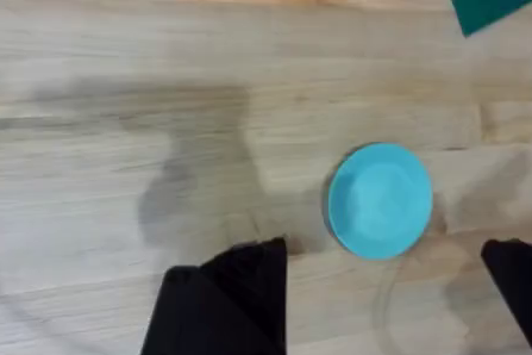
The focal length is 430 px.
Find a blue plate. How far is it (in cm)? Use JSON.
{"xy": [379, 190], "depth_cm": 43.0}
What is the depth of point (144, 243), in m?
0.37
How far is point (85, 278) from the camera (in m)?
0.36
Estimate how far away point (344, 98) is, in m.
0.41
